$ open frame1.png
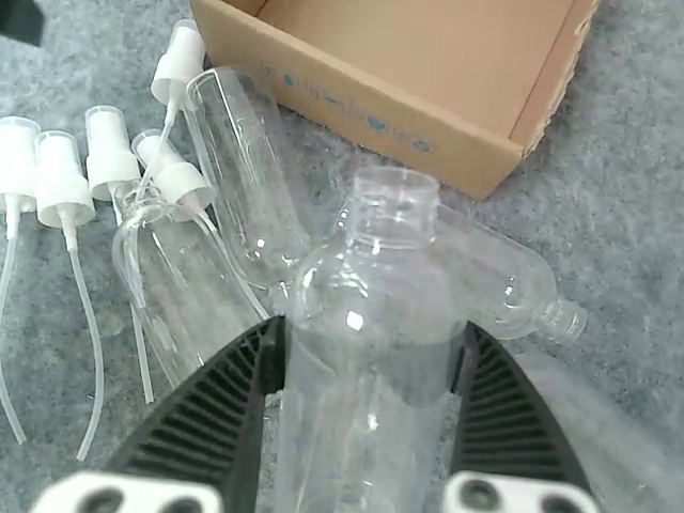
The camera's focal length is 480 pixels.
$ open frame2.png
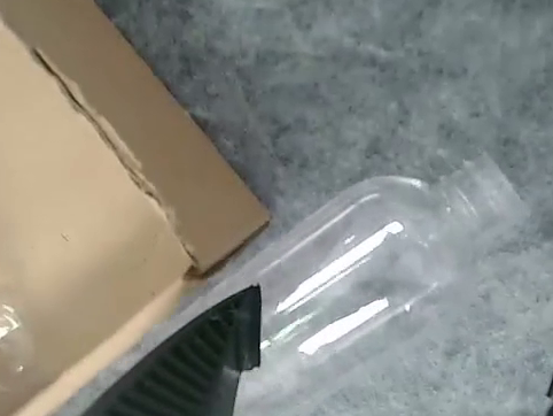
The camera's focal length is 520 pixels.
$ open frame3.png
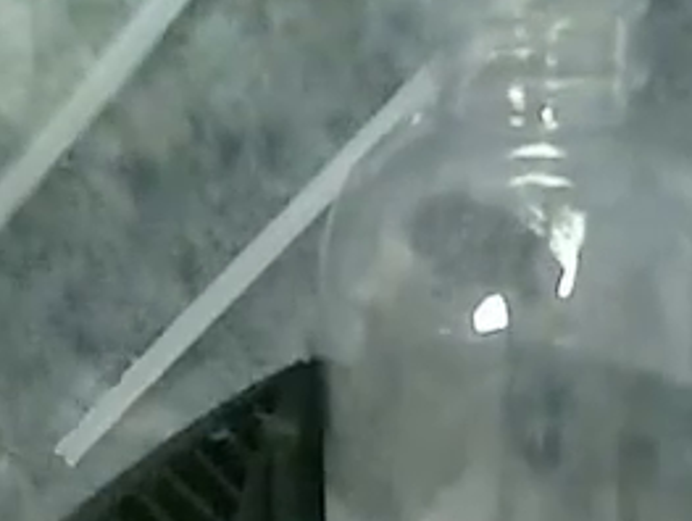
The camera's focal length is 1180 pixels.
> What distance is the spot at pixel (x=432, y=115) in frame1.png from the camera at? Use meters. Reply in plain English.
About 0.190m from the camera.
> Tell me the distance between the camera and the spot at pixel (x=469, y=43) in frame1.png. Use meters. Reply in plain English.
0.261m.
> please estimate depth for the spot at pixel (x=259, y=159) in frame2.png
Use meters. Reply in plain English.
0.160m.
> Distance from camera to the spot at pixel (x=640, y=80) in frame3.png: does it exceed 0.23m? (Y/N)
N.
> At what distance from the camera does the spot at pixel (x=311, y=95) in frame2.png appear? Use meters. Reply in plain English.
0.152m from the camera.
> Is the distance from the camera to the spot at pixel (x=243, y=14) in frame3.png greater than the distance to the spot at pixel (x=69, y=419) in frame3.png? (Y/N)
N.
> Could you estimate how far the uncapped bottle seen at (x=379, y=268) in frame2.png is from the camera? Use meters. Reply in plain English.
The camera is 0.154m from the uncapped bottle seen at (x=379, y=268) in frame2.png.
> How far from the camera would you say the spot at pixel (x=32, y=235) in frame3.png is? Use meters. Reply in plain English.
Roughly 0.139m from the viewpoint.
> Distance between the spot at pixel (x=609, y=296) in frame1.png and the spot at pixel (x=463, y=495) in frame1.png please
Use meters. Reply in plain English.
The distance is about 0.189m.
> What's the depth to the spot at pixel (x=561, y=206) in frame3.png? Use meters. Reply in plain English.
It's 0.114m away.
